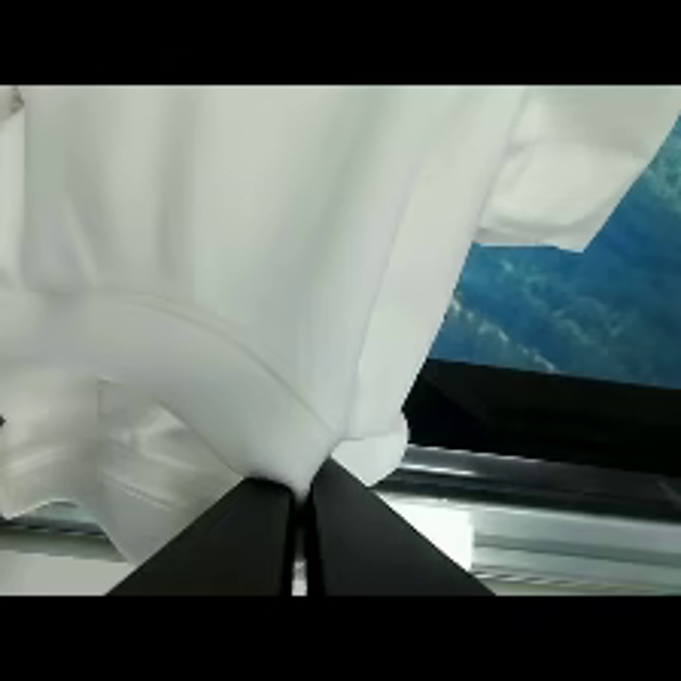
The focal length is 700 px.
**Checking: how far is pixel (588, 524) from my camera right now? Reply in plain English.**
I'd say 327 millimeters.

**Checking: how far is pixel (560, 545) from my camera right now? Reply in plain English.**
I'd say 330 millimeters.

**Checking: how far is pixel (554, 399) from my camera right now? Reply in plain English.**
I'd say 307 millimeters.

**Checking: how far is pixel (542, 557) from my camera right now? Reply in plain English.**
I'd say 332 millimeters.

